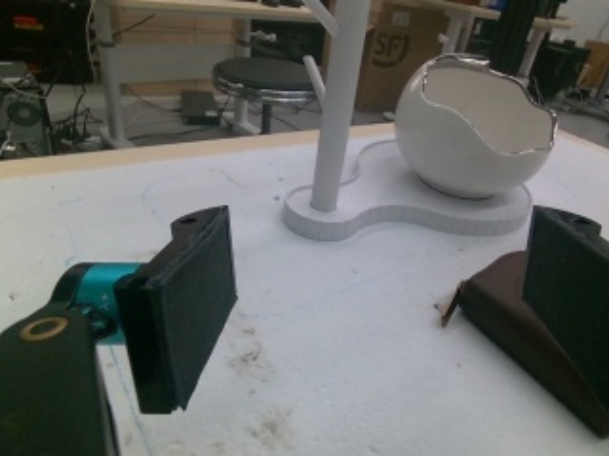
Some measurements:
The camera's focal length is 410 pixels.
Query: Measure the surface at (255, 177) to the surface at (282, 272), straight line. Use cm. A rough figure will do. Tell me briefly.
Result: The surface at (282, 272) lies at a distance from the surface at (255, 177) of about 13 centimeters.
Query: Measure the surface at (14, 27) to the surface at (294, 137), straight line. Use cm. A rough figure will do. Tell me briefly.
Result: The surface at (294, 137) lies at a distance from the surface at (14, 27) of about 206 centimeters.
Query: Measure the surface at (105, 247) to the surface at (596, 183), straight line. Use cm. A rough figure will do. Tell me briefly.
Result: The surface at (596, 183) lies at a distance from the surface at (105, 247) of about 53 centimeters.
